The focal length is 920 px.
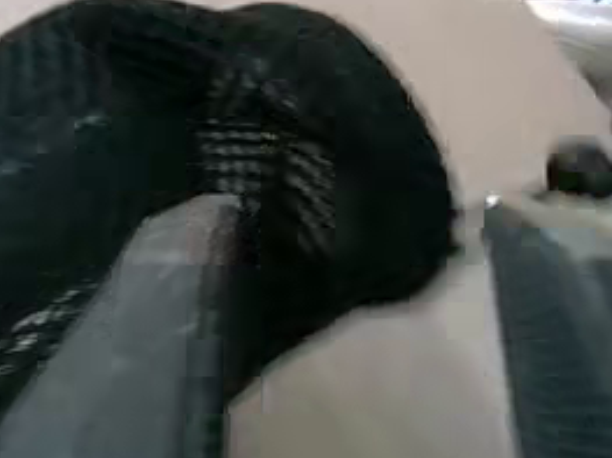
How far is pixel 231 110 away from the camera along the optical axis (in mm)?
112

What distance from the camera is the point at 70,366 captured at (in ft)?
0.219

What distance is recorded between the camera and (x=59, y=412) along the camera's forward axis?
63 mm

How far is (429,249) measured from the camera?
11.5 centimetres

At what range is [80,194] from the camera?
104mm

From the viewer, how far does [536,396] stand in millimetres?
82

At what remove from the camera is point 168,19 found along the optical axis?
114mm

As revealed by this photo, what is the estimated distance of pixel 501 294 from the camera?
9.5 centimetres

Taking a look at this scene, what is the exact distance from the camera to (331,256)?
11.2cm
